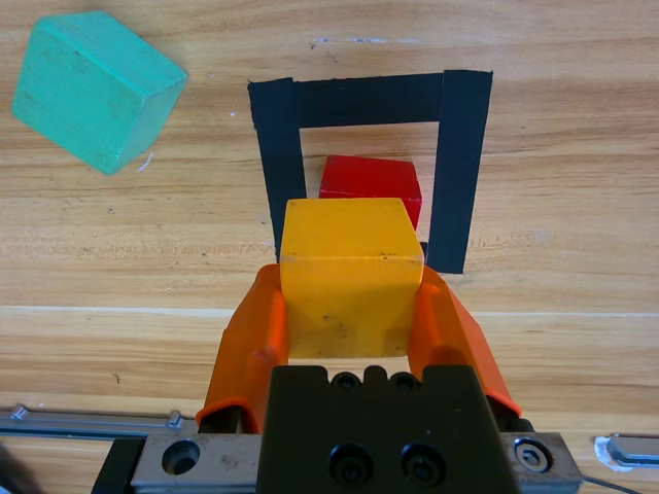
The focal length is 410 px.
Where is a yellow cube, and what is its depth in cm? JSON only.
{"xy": [350, 279], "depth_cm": 11.9}
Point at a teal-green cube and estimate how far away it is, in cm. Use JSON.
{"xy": [98, 87], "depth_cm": 14.0}
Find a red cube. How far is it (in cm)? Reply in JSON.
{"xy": [371, 181], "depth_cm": 16.8}
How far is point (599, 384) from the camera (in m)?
0.26
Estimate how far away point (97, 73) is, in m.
0.14
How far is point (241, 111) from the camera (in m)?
0.18
